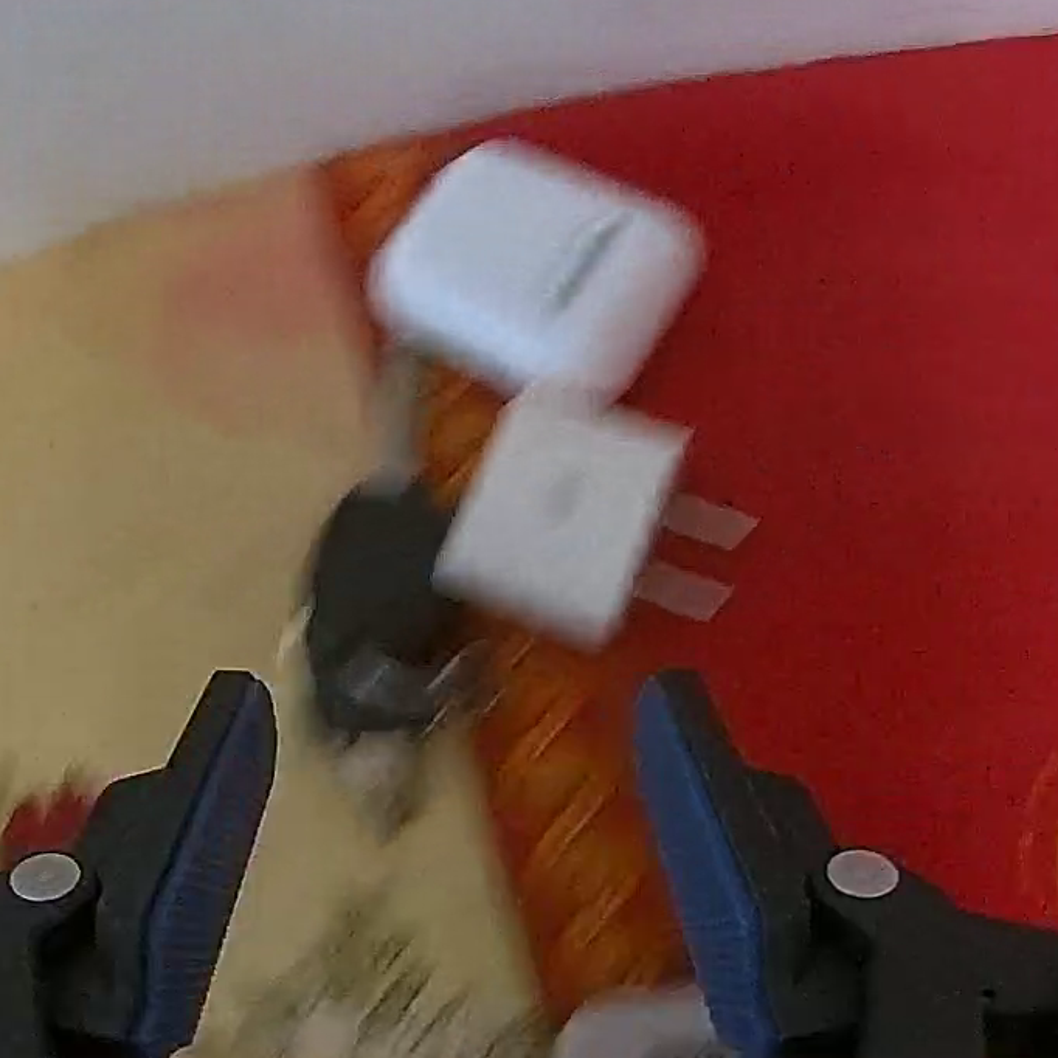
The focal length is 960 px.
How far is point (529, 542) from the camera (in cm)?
15.1
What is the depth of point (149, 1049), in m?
0.064
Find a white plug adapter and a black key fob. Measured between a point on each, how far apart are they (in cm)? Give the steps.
White plug adapter: pixel (571, 523), depth ≈ 15.1 cm
Black key fob: pixel (376, 585), depth ≈ 16.3 cm
Difference across the image ≈ 3.4 cm
Depth difference = 16.3 − 15.1 = 1.2 cm
Total distance = √(difference across the image² + depth difference²) = √(3.4² + 1.2²) = 3.6 cm
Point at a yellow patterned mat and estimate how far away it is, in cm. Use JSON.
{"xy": [151, 523], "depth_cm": 18.8}
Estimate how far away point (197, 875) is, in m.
0.082
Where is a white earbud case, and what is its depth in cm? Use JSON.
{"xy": [537, 269], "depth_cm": 16.7}
